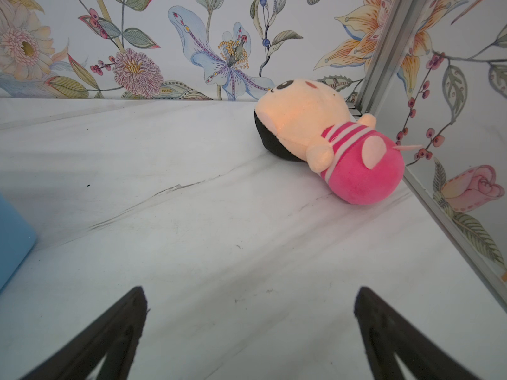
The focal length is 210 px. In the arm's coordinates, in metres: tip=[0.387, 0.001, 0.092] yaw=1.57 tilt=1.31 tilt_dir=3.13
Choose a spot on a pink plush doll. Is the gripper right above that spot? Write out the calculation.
Pink plush doll: pixel (308, 128)
Where the gripper would land: (241, 349)
Offset right in the picture: about 0.069 m
Offset up in the picture: about 0.170 m
Picture right, in the arm's axes = (cos(yaw), sin(yaw)) = (cos(1.57), sin(1.57)) = (0.001, 1.000)
Picture up, in the arm's axes = (-sin(yaw), cos(yaw)) = (-1.000, 0.001)
Move = offset right * picture right + offset up * picture up = 0.069 * (0.001, 1.000) + 0.170 * (-1.000, 0.001) = (-0.170, 0.069) m
Goal = tip + move = (0.387, 0.001) + (-0.170, 0.069) = (0.217, 0.070) m
Distance to move = sqrt((-0.170)^2 + 0.069^2) = 0.183 m
Lined up (within 0.02 m)? 0.183 >= 0.02, so no
